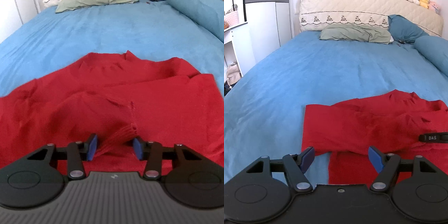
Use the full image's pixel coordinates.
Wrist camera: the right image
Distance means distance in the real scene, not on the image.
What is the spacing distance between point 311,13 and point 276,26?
1.448ft

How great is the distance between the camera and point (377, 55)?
68.8cm

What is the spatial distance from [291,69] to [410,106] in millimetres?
493

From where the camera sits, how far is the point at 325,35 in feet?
3.133

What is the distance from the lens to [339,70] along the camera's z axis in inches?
20.43

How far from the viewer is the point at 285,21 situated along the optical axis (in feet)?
3.700

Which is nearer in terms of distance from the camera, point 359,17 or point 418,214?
point 418,214

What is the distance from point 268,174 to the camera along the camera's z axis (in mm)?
65

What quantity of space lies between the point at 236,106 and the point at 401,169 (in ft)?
1.563

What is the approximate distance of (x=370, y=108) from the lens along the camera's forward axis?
0.342 meters

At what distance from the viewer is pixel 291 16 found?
1220mm

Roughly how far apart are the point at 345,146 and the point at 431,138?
0.617 feet

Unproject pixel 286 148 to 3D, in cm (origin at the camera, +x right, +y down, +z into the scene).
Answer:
(-10.9, 8.0, 25.9)

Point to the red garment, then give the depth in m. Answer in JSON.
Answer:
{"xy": [360, 125], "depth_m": 0.295}

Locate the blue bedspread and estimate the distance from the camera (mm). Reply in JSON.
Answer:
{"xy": [311, 72], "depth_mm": 503}

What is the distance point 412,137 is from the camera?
261 mm

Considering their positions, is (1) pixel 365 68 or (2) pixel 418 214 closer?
(2) pixel 418 214

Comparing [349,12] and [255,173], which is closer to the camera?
[255,173]

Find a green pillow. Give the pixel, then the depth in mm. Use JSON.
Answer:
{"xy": [354, 33], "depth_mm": 941}

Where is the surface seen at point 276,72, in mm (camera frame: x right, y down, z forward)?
(-262, -175, 504)
